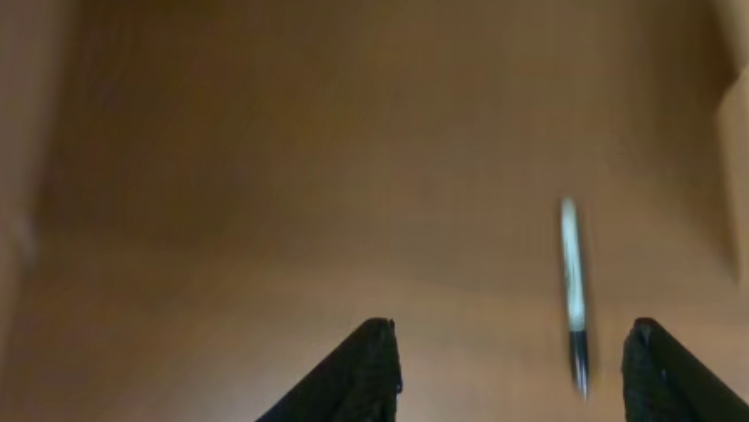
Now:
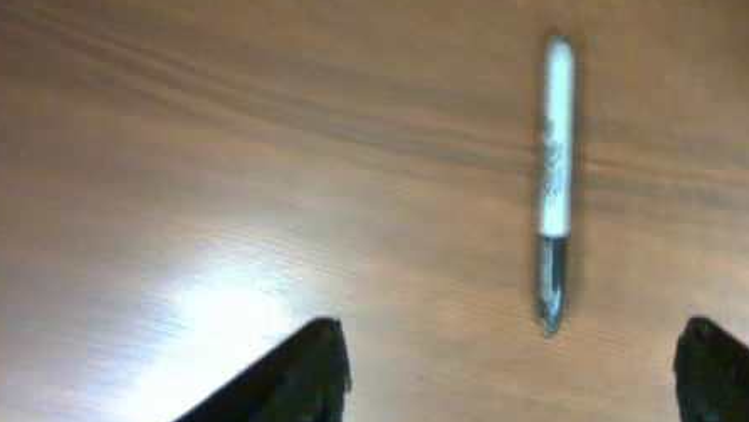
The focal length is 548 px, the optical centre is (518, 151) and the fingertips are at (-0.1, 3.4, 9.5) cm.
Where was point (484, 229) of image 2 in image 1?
[535, 334]
